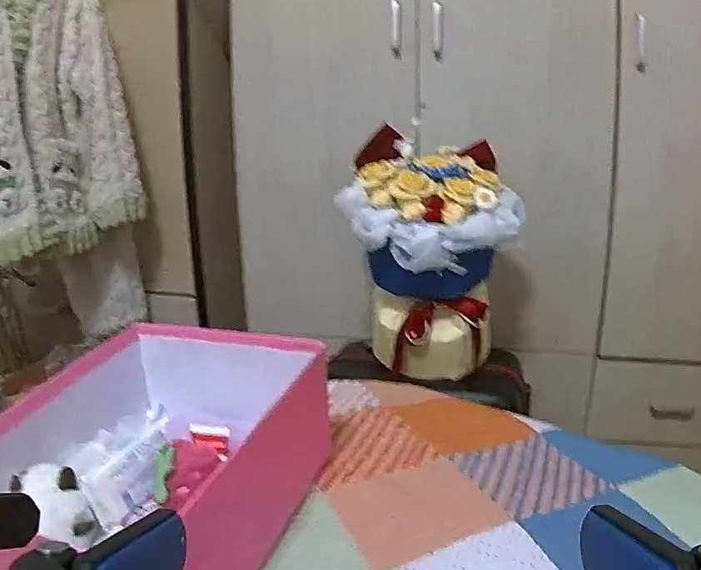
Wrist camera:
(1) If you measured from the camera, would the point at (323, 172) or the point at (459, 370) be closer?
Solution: point at (459, 370)
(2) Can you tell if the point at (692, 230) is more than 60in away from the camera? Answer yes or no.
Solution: no
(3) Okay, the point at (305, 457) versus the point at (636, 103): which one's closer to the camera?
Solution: point at (305, 457)
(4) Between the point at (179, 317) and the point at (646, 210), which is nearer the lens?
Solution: point at (646, 210)
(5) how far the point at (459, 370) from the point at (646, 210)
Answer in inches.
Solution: 18
